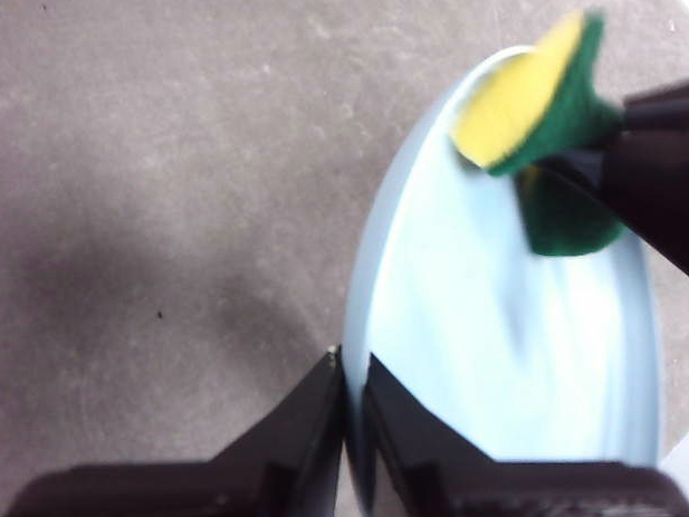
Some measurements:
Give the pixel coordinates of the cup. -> cup not visible
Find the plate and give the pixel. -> (509, 362)
